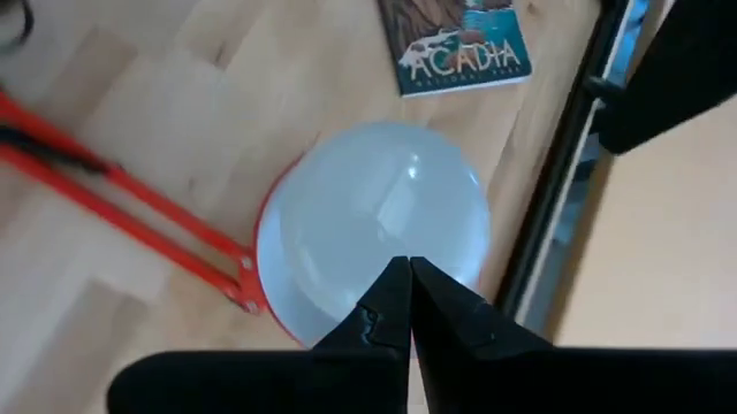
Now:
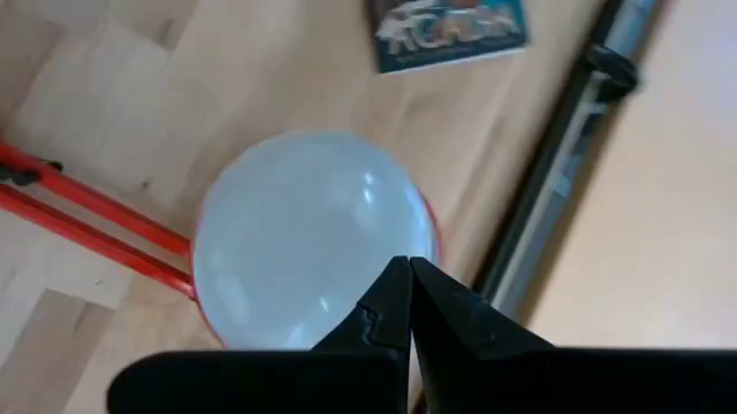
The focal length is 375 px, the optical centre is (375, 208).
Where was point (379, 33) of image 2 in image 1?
[402, 62]
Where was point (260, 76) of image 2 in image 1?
[298, 94]
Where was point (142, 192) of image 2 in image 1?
[188, 191]
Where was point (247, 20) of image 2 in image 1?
[288, 47]
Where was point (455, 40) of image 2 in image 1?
[467, 69]
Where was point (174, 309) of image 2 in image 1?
[208, 307]
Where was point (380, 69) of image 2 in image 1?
[402, 92]
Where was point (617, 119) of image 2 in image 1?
hidden
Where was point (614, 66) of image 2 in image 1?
[612, 94]
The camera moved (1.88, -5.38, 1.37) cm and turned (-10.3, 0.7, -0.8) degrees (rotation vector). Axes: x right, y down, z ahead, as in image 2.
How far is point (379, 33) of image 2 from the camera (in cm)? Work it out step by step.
Same point in image 1: (402, 62)
Lens distortion: small
Corrected for the turn = (402, 62) rotated by (10.3, -0.7, 0.8) degrees = (402, -22)
Shift in y = -22 − 33 = -55 px
Pixels from centre = -22 − 208 = -230 px
Depth = (focal length × move down − pixels from centre × move ahead) / shift = (375 × (-5.38) − (-230) × 1.37) / (-55) = (-2017.5 − (-315.1)) / (-55) = -1702.4 / (-55) = 31.0 cm
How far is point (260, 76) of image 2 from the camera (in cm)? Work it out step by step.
Same point in image 1: (298, 94)
Lens distortion: small
Corrected for the turn = (298, 94) rotated by (10.3, -0.7, 0.8) degrees = (289, 14)
Shift in y = 14 − 76 = -62 px
Pixels from centre = 14 − 208 = -194 px
Depth = (focal length × move down − pixels from centre × move ahead) / shift = (375 × (-5.38) − (-194) × 1.37) / (-62) = (-2017.5 − (-265.78)) / (-62) = -1751.72 / (-62) = 28.3 cm
